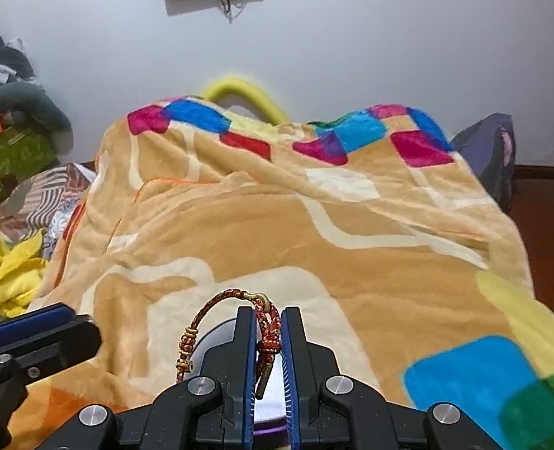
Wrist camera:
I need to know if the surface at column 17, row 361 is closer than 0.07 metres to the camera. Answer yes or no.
no

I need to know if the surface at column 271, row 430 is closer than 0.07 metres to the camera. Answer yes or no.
no

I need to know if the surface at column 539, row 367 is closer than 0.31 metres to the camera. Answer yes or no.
yes

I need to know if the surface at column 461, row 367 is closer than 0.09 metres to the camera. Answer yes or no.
no

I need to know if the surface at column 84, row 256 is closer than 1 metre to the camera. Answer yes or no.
yes

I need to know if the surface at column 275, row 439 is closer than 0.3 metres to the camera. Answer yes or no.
yes

